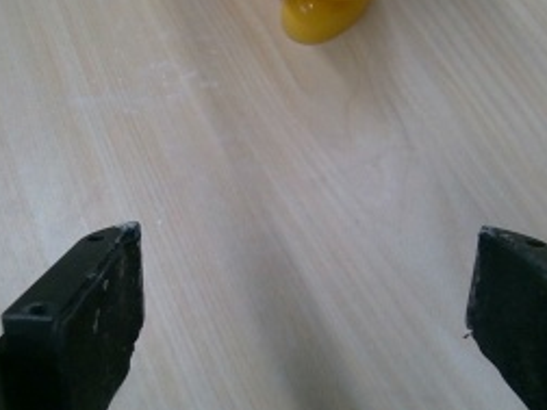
Does pixel 367,287 appear deeper in the image than pixel 59,304? (yes/no)
yes
